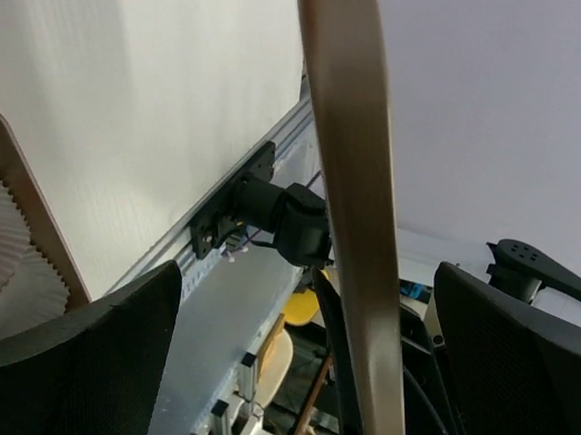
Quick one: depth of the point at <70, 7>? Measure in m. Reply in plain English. Estimated at 0.268 m.
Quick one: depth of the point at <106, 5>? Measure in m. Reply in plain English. Estimated at 0.291 m.
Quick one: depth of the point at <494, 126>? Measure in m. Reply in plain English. Estimated at 0.685 m.
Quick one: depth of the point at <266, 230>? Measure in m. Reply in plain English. Estimated at 0.562 m.
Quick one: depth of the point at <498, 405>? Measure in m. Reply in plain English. Estimated at 0.092 m.
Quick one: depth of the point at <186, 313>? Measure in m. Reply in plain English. Estimated at 0.586 m.
